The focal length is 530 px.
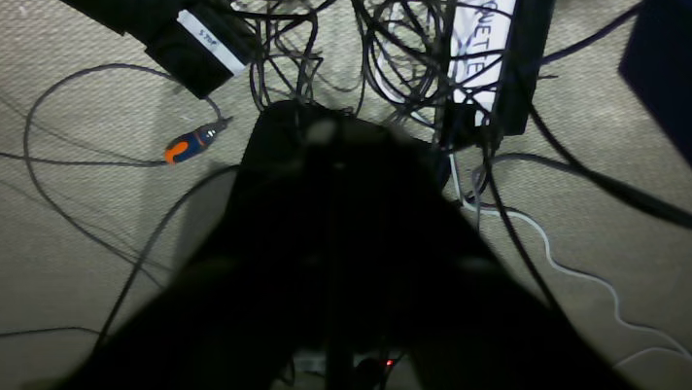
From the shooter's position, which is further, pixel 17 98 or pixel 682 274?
pixel 682 274

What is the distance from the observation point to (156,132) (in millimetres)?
731

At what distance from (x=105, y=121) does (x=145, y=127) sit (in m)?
0.053

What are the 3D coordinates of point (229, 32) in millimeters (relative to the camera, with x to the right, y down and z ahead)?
(-134, -188, 615)

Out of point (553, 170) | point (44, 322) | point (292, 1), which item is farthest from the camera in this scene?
point (44, 322)

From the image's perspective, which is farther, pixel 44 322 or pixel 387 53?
pixel 44 322

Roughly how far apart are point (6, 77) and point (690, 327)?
46.78 inches

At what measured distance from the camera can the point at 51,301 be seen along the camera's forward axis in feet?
3.101

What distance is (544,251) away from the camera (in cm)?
87.4

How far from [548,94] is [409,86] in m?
0.185

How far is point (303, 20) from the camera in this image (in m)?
0.586

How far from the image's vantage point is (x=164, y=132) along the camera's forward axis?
730mm

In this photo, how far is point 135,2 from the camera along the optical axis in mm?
593

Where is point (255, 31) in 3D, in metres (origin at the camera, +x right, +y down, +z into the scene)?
(-0.106, -0.192, 0.621)

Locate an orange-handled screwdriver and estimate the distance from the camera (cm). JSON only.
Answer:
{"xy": [192, 144], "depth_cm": 73.0}

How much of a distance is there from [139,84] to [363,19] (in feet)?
0.992

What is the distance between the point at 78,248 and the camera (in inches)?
33.79

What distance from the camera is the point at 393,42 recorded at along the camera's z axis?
0.623m
